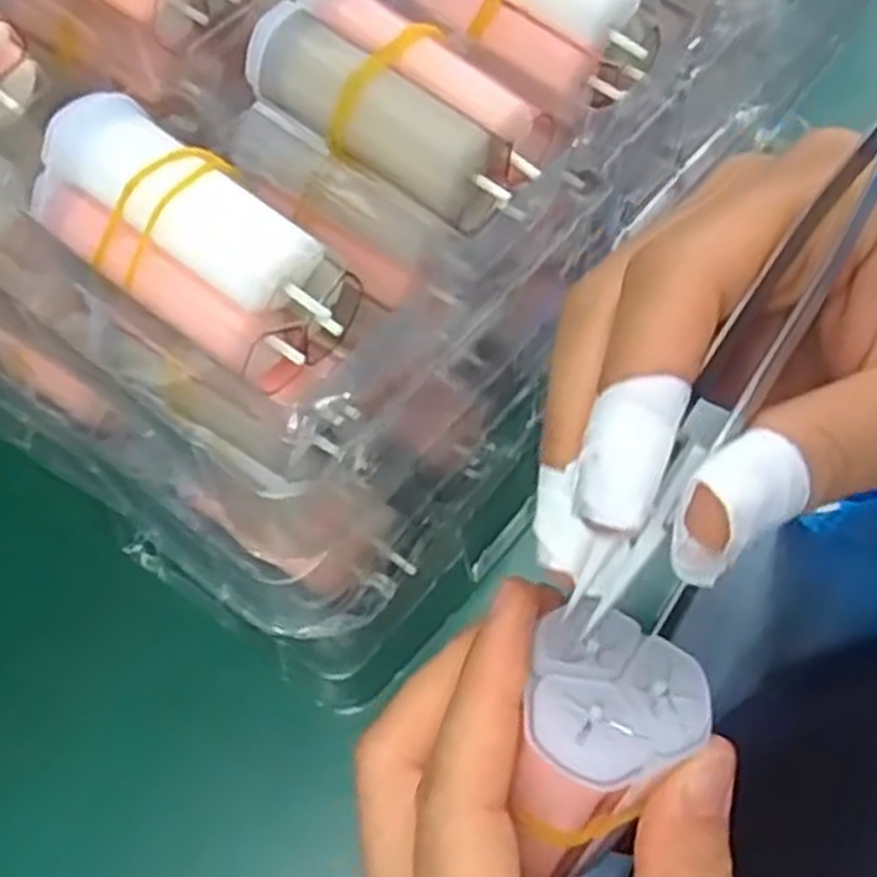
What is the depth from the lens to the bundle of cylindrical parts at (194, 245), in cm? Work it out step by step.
Edges: (46, 130), (334, 350)
Real size across the line of sight: about 7.5 cm
Size in pixels = sqrt((334 - 46)^2 + (350 - 130)^2) = 362 px
Focal length: about 960 px
Depth = focal length * real size / size in pixels = 960 * 7.5 / 362 = 19.9 cm
